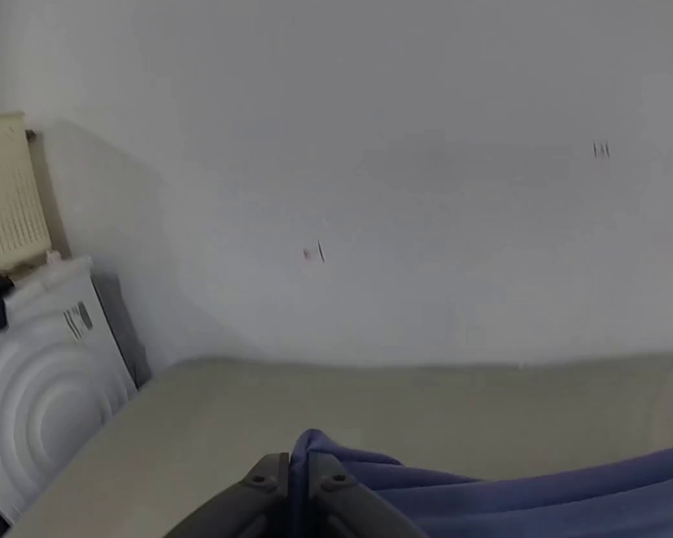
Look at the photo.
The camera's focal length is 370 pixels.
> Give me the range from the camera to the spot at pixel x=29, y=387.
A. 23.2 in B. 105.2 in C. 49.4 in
A. 23.2 in
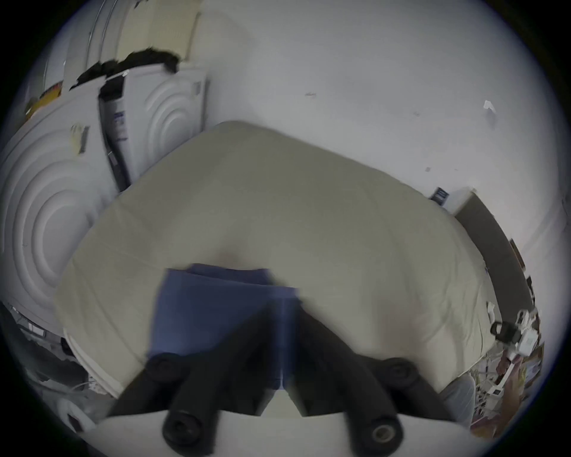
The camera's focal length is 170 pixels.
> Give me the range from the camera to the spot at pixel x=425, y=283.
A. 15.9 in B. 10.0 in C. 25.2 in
A. 15.9 in
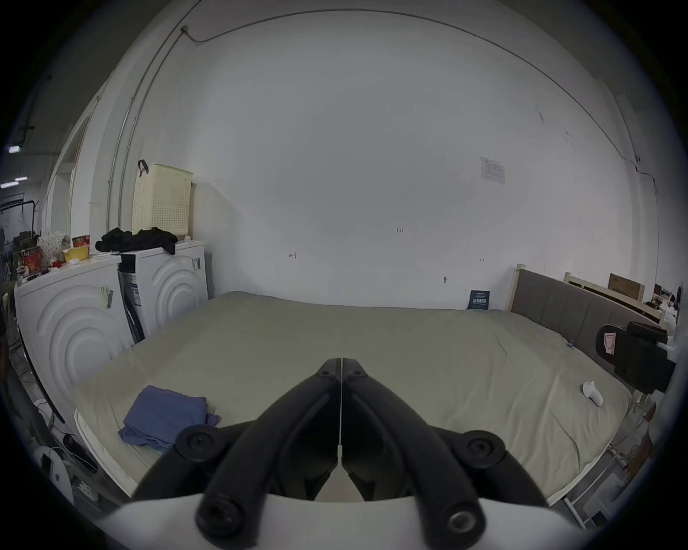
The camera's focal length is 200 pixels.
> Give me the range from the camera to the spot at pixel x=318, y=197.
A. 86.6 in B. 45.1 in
B. 45.1 in
